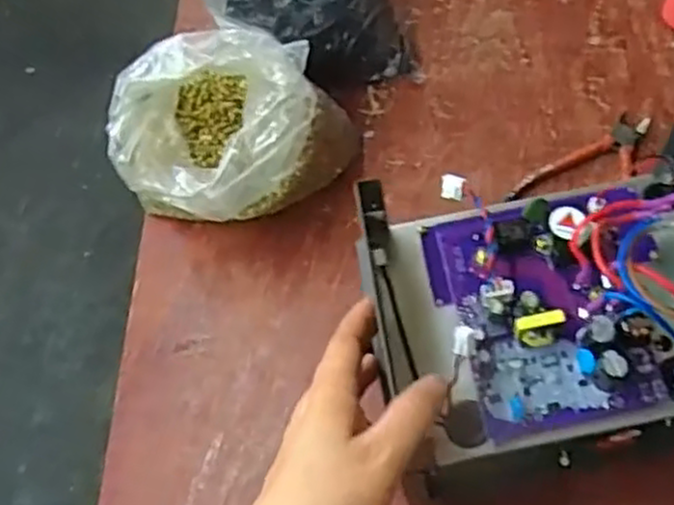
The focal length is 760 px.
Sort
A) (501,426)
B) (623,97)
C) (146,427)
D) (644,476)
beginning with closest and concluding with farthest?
(501,426) → (644,476) → (146,427) → (623,97)

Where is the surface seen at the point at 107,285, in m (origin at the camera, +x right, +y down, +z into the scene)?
(-0.201, 0.029, 0.699)

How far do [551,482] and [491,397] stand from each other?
14.8 cm

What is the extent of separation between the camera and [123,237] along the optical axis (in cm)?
71.1

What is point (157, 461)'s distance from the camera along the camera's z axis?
57.4cm

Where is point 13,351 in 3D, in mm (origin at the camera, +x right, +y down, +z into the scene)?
(-270, 83, 676)

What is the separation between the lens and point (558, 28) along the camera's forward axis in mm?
697

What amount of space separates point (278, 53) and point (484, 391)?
0.932 feet

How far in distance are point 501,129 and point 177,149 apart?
272mm

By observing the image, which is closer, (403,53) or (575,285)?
(575,285)

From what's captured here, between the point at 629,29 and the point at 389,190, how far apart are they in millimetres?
276

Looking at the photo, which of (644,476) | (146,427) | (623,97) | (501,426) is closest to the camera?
(501,426)

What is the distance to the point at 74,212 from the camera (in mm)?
739

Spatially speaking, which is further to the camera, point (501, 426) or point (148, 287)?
point (148, 287)

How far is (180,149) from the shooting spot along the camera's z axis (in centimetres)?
60.9

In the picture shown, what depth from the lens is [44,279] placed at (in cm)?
71.3

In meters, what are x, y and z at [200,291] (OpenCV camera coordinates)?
(-0.110, 0.031, 0.632)

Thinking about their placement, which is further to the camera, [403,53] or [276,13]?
[403,53]

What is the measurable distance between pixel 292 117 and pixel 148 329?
20.7 cm

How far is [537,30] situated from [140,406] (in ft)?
1.572

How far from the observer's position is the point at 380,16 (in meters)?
0.663

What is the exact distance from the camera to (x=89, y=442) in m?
0.632

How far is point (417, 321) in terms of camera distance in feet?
1.472
